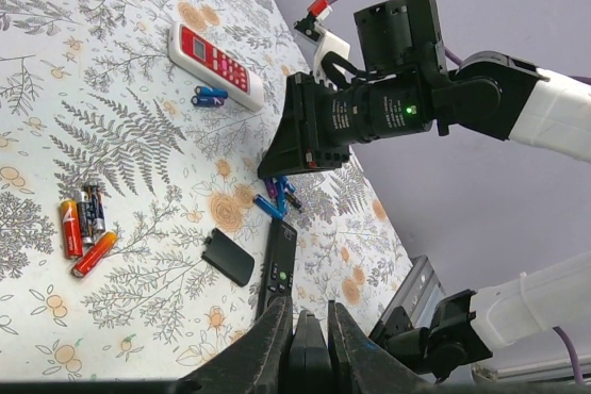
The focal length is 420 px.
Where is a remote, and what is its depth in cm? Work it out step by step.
Pixel: (191, 51)
Edges: (170, 37), (263, 102)
Size in pixels = sqrt((263 - 170)^2 + (102 - 37)^2) = 113 px
True size ≈ 13.3 cm
Depth = focal length * true size / size in pixels = 420 * 13.3 / 113 = 49.4 cm
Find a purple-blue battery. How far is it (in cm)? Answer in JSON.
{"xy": [198, 100], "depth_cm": 45.7}
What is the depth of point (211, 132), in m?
0.47
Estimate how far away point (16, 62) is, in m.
0.32
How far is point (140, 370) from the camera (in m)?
0.31
